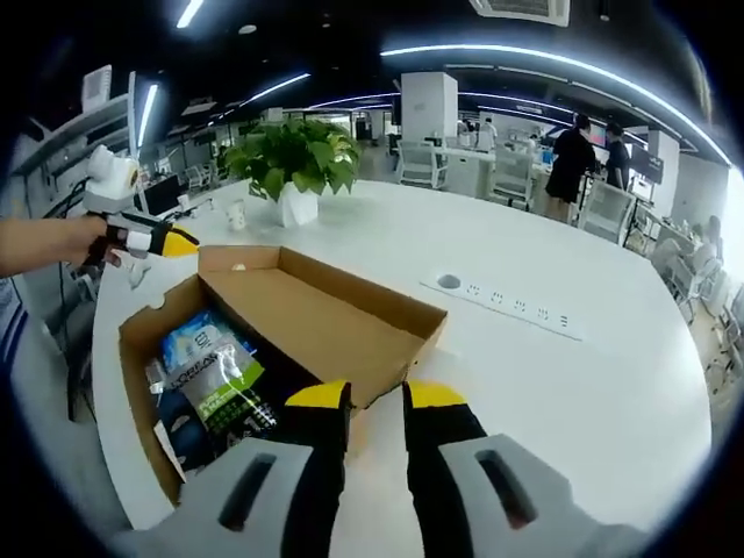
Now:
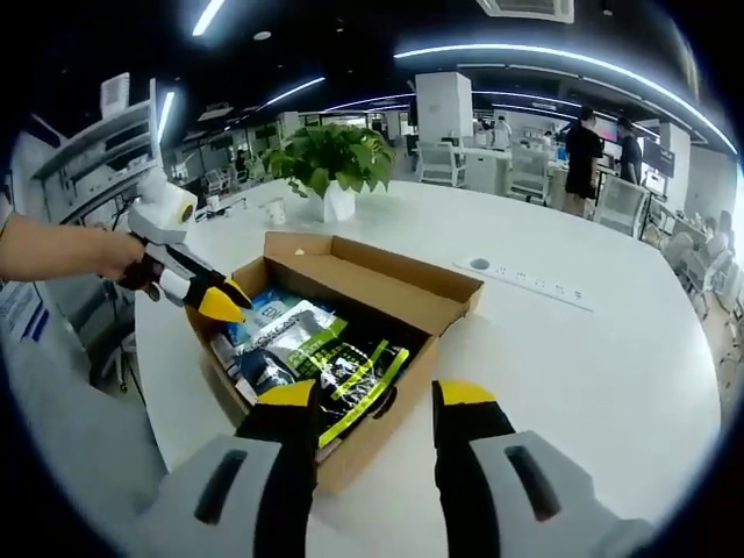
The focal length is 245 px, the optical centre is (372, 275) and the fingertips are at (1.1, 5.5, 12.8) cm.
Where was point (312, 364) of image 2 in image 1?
[224, 416]
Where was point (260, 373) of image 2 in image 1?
[176, 418]
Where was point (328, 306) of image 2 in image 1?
[250, 343]
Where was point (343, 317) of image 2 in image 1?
[261, 362]
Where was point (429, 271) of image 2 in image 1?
[384, 296]
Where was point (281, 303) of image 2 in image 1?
[214, 329]
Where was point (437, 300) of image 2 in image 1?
[391, 334]
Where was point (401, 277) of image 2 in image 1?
[353, 301]
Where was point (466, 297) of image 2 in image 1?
[426, 332]
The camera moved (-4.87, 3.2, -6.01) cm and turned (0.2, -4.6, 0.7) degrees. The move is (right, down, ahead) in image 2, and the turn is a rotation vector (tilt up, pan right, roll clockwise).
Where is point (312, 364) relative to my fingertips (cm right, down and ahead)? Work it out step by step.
Same point in image 1: (224, 416)
Lens distortion: too large to triangulate
Depth: about 20.6 cm
Right of the camera: about -5.5 cm
Down from the camera: about 8.0 cm
From the fingertips = (right, down, depth) - fingertips = (-5.5, 8.0, 20.6) - (1.1, 5.5, 12.8) = (-6.6, 2.5, 7.8) cm
Between the fingers? no
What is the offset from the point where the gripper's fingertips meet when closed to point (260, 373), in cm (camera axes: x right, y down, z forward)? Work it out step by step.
Same point in image 1: (176, 418)
Lens distortion: too large to triangulate
Depth: about 20.0 cm
Right of the camera: about -10.5 cm
Down from the camera: about 9.3 cm
From the fingertips = (right, down, depth) - fingertips = (-10.5, 9.3, 20.0) - (1.1, 5.5, 12.8) = (-11.6, 3.8, 7.2) cm
Between the fingers? no
